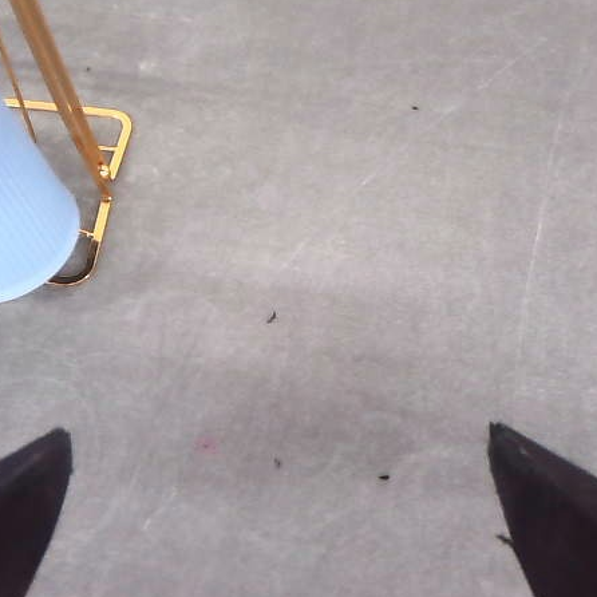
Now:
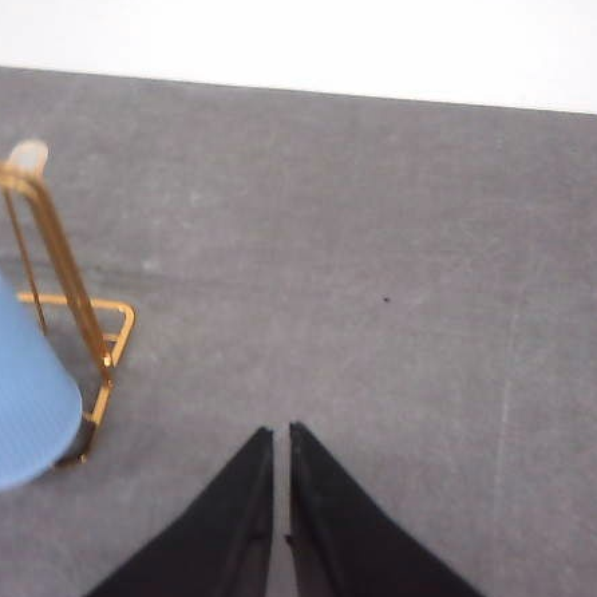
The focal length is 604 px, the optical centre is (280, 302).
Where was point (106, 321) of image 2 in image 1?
[101, 131]
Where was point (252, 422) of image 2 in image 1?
[264, 241]
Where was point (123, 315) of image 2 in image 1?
[120, 123]
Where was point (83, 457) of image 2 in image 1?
[87, 275]
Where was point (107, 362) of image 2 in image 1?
[105, 174]
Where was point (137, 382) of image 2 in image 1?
[138, 197]
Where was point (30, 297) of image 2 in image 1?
[15, 102]
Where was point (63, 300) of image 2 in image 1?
[52, 105]
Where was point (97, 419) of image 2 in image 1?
[98, 237]
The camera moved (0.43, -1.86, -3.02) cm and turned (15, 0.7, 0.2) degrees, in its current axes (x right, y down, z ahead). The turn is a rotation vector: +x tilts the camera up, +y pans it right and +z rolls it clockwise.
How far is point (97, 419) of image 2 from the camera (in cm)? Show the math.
In image 1: (98, 237)
Lens distortion: small
Without the rotation = (98, 237) rotated by (-15, -0.7, -0.2) degrees = (89, 397)
Parallax in y = 397 − 419 = -22 px
Pixels from centre = 397 − 302 = 95 px
Depth = (focal length × move down − pixels from centre × move ahead) ÷ parallax = (604 × (-1.86) − 95 × (-3.02)) ÷ (-22) = (-1123.44 − (-286.9)) ÷ (-22) = -836.54 ÷ (-22) = 38.0 cm
